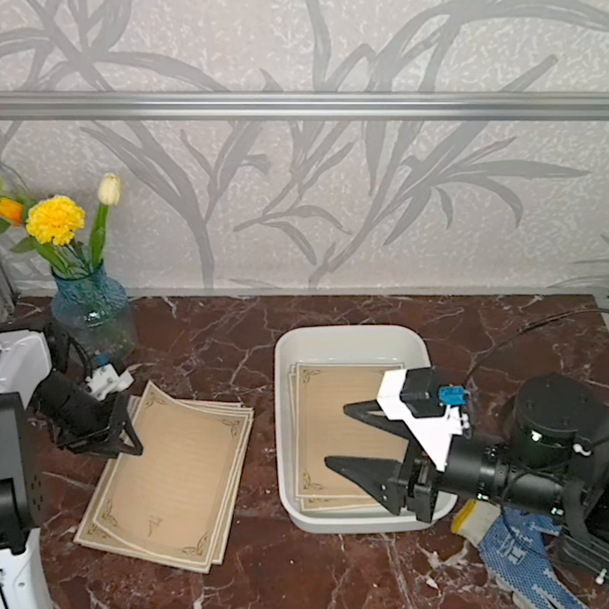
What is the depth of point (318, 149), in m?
1.049
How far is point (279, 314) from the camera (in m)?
1.213
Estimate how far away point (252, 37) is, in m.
0.908
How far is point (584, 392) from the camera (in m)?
0.481
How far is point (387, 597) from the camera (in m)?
0.872
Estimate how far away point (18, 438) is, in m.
0.566
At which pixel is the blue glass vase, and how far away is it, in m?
(87, 293), 1.040 m
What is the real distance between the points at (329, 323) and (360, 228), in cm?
18.2
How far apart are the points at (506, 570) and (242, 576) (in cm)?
36.3
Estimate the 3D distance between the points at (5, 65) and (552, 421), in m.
0.892
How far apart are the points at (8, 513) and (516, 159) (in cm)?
91.3
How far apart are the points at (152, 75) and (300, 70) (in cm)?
21.9
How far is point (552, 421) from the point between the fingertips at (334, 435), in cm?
20.3
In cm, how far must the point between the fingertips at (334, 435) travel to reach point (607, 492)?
23.1
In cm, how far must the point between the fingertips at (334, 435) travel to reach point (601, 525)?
23.1
